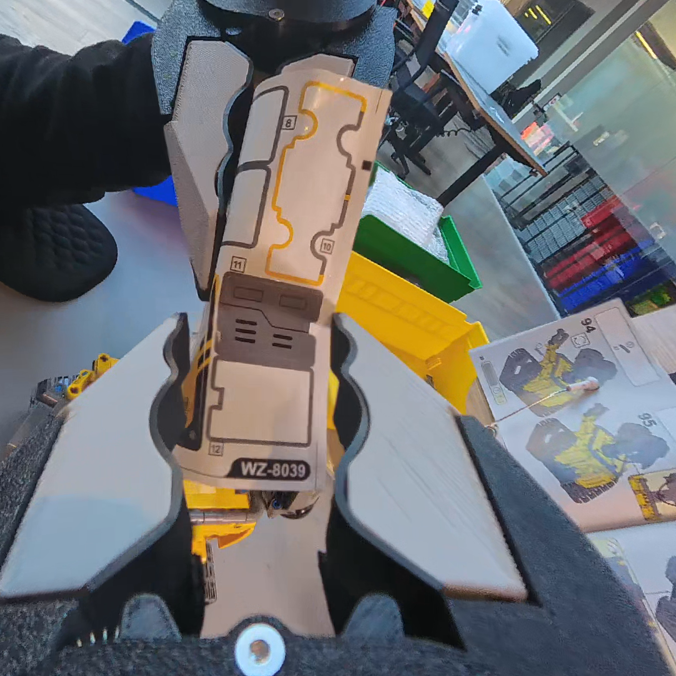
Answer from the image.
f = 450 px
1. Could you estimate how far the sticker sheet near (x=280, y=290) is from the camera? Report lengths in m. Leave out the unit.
0.136
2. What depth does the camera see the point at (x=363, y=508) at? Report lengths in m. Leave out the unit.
0.073
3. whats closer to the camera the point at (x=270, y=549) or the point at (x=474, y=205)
point at (x=270, y=549)
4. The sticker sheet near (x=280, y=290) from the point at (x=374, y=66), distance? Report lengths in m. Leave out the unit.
0.098
